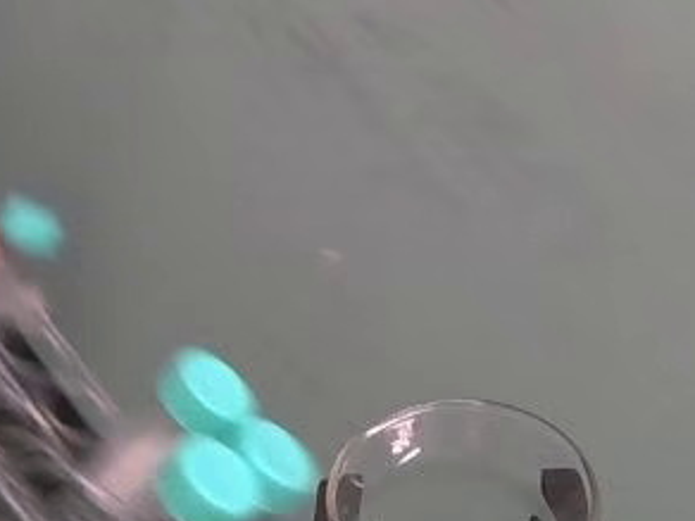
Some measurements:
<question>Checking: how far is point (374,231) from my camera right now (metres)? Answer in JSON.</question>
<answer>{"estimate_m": 0.558}</answer>
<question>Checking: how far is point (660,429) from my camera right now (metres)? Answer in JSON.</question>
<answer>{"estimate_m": 0.521}</answer>
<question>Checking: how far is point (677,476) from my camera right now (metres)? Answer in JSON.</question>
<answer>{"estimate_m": 0.520}</answer>
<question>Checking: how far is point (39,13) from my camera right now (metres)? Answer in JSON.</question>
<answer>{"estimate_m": 0.619}</answer>
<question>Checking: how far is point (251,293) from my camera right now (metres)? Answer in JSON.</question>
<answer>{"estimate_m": 0.584}</answer>
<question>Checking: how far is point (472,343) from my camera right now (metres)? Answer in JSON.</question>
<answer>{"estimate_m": 0.549}</answer>
